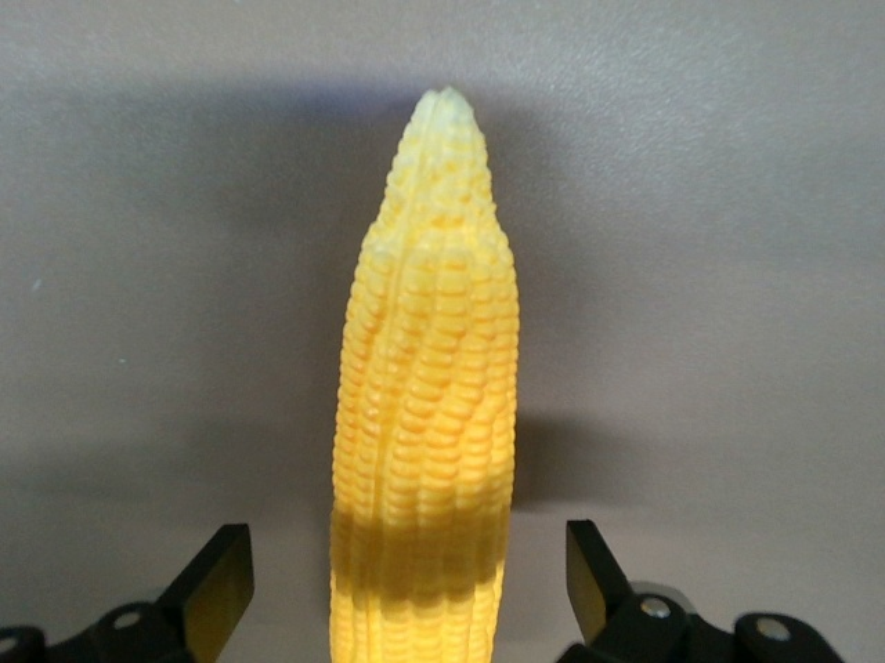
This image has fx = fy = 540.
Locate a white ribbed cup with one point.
No white ribbed cup in view, so I can't say.
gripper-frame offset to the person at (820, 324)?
I can't spot any person.
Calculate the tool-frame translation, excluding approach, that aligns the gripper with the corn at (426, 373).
Move the gripper 6 mm to the right and 57 mm up.
